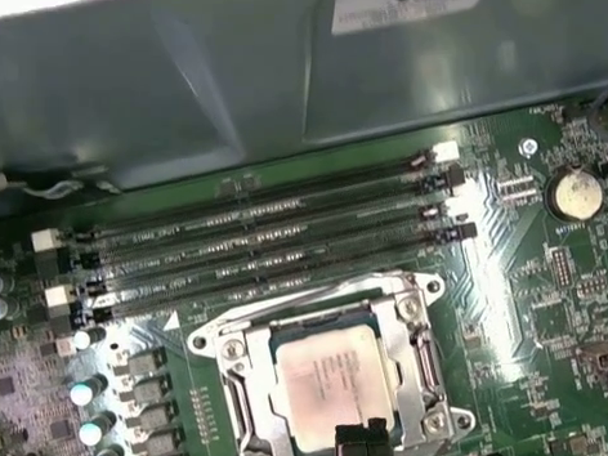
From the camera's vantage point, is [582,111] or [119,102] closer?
[119,102]

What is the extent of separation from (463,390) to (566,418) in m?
0.046

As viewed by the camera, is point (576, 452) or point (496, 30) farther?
point (576, 452)

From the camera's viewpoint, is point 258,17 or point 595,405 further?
point 595,405

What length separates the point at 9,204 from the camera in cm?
18.4

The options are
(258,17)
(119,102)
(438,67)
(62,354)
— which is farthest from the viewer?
(62,354)

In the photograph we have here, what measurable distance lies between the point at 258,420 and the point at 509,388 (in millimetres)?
101

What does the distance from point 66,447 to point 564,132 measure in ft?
0.770

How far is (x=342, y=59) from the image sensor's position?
11.9 centimetres

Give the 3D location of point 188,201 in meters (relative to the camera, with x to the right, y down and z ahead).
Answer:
(-0.044, -0.010, 0.201)

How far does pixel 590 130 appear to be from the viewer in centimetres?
20.7

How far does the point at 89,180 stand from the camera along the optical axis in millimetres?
190

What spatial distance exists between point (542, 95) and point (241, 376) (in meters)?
0.163

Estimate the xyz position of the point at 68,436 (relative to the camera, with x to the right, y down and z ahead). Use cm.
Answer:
(-8.9, 7.9, 19.5)

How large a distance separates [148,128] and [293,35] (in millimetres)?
59

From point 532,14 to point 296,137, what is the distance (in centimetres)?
8.9

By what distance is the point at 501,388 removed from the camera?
201mm

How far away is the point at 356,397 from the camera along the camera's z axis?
0.628ft

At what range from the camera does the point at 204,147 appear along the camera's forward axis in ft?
0.580

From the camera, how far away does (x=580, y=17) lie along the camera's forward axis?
0.404ft

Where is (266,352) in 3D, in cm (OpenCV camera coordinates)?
(-1.4, 4.7, 19.3)

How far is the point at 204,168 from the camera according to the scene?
20.0 cm

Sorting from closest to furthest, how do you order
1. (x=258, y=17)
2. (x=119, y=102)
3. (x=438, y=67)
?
(x=258, y=17) < (x=119, y=102) < (x=438, y=67)
